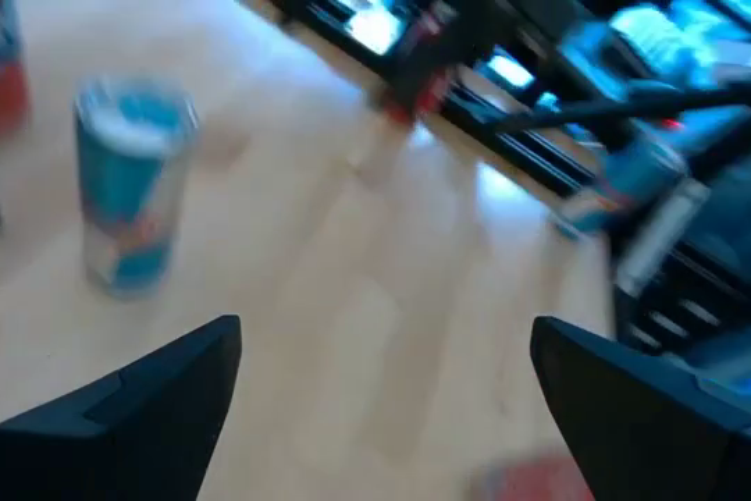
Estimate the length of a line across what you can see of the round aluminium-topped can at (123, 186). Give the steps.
True span ≈ 4.8 cm
Edge pixels: (79, 186), (182, 186)
Span in pixels = 182 - 79 = 103 px
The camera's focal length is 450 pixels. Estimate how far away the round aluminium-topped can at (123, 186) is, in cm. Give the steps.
Distance from the camera = focal length × true span / span in pixels = 450 × 4.8 / 103 = 21.0 cm
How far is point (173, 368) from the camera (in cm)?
7.5
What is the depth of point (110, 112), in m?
0.193
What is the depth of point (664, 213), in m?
0.543
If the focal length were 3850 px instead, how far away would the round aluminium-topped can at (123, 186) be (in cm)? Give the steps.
Distance from the camera = focal length × true span / span in pixels = 3850 × 4.8 / 103 = 179.4 cm
